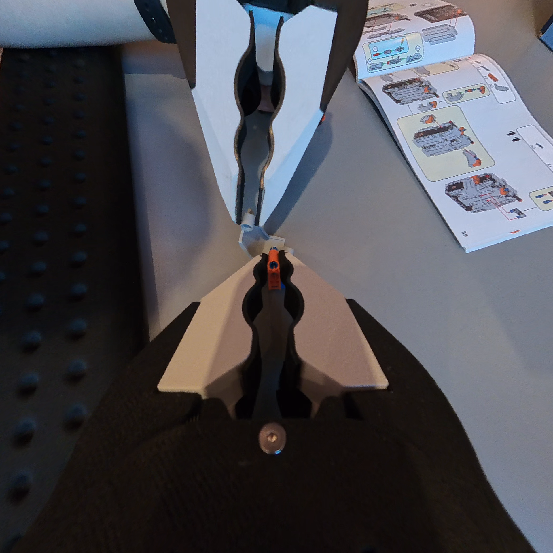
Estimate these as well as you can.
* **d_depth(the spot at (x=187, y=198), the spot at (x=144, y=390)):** 0.116 m.
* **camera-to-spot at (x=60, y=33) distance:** 0.191 m.
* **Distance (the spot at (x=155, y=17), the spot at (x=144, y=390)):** 0.256 m.
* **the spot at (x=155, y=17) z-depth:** 0.173 m.
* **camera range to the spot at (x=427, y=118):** 0.198 m.
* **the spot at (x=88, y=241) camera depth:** 0.145 m.
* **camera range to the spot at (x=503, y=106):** 0.203 m.
